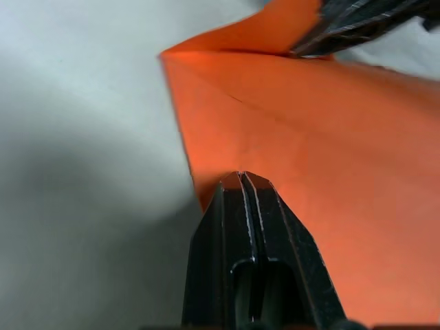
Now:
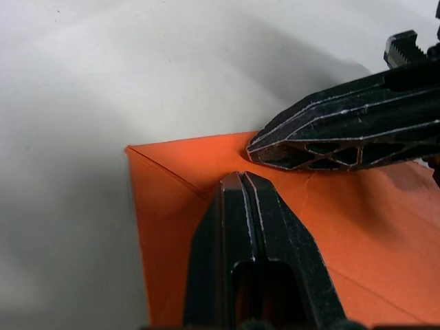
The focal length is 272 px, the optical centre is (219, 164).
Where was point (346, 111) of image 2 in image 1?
moved
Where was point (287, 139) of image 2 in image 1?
moved
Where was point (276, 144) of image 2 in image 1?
moved
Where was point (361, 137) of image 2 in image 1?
moved
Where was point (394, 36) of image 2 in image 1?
out of view
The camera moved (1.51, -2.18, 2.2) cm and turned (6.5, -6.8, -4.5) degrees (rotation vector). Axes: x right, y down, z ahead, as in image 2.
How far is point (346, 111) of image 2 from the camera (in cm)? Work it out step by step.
Match in image 1: it moved, so can't triangulate
Estimated depth: about 9.0 cm
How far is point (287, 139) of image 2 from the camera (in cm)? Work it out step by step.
Match in image 1: it moved, so can't triangulate
Estimated depth: about 9.6 cm
